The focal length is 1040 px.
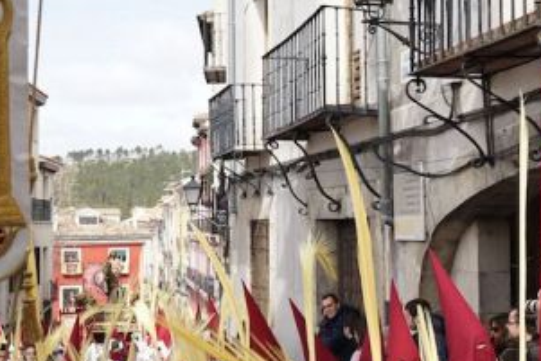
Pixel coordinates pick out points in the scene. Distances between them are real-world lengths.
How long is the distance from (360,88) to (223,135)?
5.52 m

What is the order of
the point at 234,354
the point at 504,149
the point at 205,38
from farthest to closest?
the point at 205,38 → the point at 504,149 → the point at 234,354

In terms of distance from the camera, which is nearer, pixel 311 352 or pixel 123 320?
pixel 311 352

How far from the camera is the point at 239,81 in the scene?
1751 cm

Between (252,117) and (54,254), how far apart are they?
3934 centimetres

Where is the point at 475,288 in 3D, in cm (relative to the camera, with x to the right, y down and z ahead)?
(176, 93, 896)

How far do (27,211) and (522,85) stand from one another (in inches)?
209

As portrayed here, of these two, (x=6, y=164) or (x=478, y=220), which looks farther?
(x=478, y=220)

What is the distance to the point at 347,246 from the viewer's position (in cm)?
1258

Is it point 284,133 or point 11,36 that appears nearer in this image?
point 11,36

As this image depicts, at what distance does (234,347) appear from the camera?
284 centimetres

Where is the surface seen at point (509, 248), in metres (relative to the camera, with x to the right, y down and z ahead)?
(2.09, 0.60, 9.12)

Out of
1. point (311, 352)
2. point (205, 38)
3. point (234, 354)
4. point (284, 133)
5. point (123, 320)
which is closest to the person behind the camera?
point (234, 354)

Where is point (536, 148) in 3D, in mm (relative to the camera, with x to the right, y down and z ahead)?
(1816, -220, 7155)

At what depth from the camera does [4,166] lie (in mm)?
2722

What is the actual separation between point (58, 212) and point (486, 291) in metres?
58.1

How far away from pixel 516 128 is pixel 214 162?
11098 millimetres

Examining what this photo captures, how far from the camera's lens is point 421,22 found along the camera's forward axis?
847 cm

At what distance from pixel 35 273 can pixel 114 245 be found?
50.6m

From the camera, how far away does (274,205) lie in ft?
49.8

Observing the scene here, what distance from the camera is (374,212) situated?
10656 millimetres

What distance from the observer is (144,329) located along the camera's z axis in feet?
24.3

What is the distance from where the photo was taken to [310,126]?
11.8 metres
